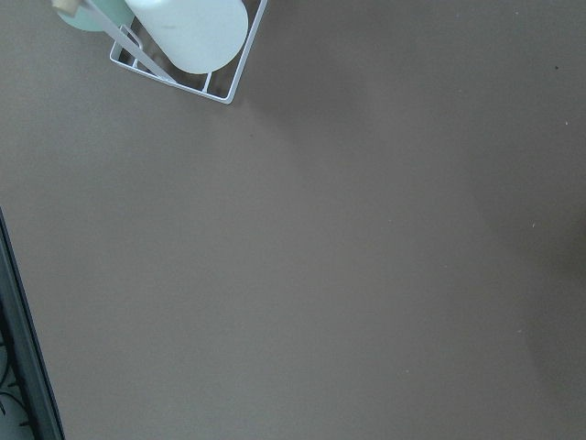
**Question:** For this image, determine the depth of the spot at (167, 279). (Unit: inches)
**Answer:** 17.1 inches

**Question:** For this image, determine the depth of the spot at (221, 294). (Unit: inches)
**Answer:** 16.9 inches

**Question:** For this image, determine the depth of the spot at (87, 247). (Unit: inches)
**Answer:** 17.4 inches

